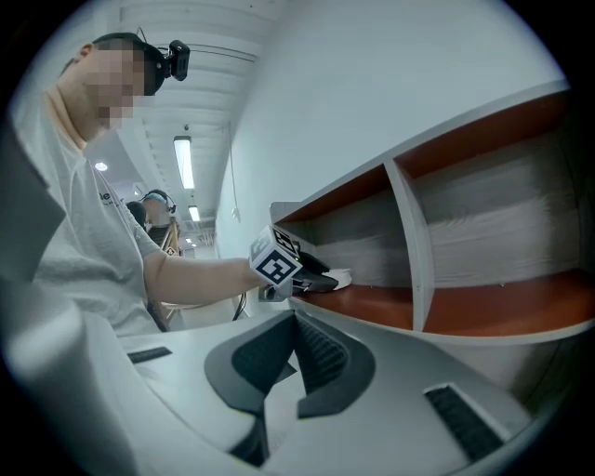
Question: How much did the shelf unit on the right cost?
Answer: The photo can't show what the shelf unit cost.

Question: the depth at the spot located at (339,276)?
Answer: about 32.1 centimeters

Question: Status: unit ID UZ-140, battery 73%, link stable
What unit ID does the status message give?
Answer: UZ-140

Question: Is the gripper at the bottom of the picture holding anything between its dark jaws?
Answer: No, there is nothing held between its dark jaws.

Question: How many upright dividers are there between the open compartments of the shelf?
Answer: One

